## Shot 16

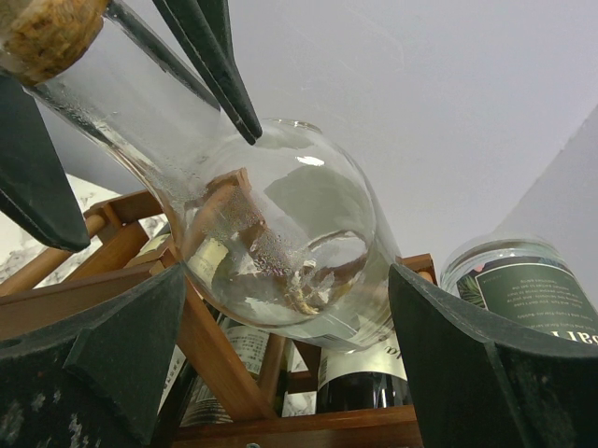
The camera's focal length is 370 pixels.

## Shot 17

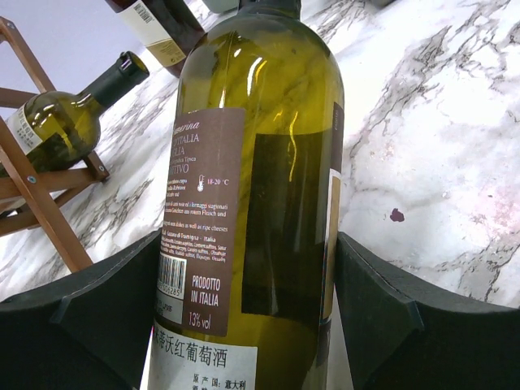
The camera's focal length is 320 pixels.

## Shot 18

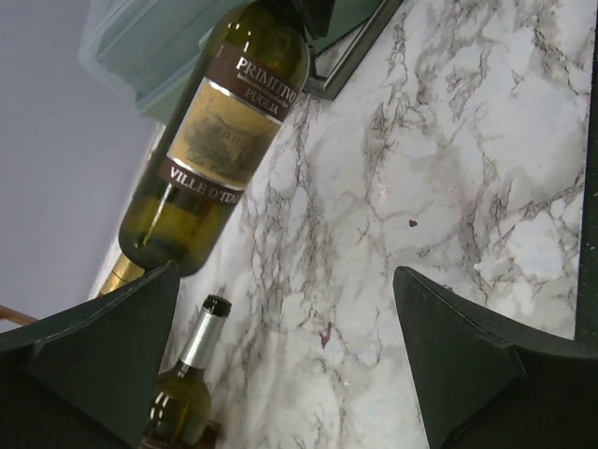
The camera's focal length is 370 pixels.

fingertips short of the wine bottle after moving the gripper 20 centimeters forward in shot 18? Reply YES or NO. NO
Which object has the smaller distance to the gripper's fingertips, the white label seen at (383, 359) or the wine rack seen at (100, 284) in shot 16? the wine rack
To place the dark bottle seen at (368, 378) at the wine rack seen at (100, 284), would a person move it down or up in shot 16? up
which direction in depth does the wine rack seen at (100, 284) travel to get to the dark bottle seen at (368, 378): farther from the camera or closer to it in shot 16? farther
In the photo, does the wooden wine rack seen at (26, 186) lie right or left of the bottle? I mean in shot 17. left
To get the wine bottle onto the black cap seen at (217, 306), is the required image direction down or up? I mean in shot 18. down
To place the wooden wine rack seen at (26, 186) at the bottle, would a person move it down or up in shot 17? down
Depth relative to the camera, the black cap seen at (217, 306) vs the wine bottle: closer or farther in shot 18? farther
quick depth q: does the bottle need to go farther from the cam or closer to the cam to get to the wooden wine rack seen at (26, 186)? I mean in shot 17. farther
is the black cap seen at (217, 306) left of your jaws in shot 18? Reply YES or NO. YES
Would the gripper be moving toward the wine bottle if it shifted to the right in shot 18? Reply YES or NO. NO
